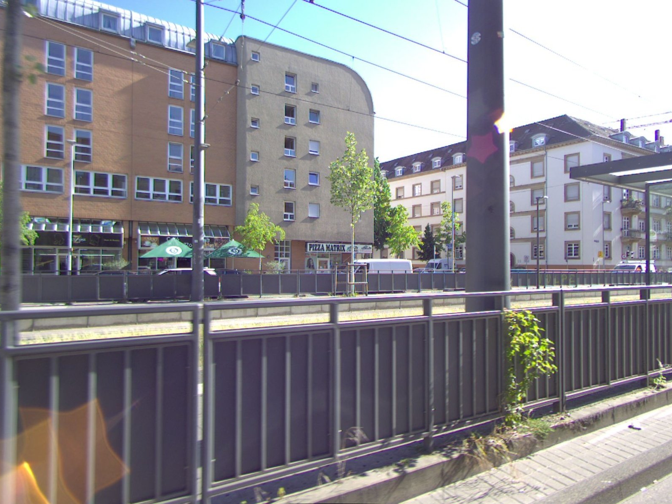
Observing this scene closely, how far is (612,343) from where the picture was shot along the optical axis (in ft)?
12.6

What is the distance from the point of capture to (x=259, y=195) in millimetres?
34599

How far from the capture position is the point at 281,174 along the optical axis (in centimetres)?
3571

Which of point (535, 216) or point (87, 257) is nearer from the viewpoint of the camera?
point (87, 257)

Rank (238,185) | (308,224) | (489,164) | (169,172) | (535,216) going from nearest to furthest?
(489,164)
(169,172)
(238,185)
(308,224)
(535,216)

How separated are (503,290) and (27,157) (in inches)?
1299

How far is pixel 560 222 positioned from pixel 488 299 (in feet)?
167

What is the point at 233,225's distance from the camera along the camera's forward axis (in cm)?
2838

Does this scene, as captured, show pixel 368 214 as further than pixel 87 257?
Yes

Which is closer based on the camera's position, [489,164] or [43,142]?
[489,164]

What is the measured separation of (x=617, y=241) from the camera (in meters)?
48.3

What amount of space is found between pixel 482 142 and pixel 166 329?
7.24m

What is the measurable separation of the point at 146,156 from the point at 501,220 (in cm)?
3221

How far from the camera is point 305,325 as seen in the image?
8934 mm

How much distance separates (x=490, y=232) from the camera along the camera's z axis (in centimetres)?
342

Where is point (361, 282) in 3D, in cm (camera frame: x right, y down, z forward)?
(101, 119, 1655)

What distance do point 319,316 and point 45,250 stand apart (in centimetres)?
3255

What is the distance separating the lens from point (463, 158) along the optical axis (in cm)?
357

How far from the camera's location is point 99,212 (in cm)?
2921

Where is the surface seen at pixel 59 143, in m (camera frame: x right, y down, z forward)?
(-20.04, -7.57, 29.82)

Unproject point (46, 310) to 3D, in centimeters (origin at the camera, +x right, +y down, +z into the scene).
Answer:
(-637, 123, 904)

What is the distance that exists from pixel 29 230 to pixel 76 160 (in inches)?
320

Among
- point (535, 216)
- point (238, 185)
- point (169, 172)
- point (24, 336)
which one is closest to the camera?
point (24, 336)
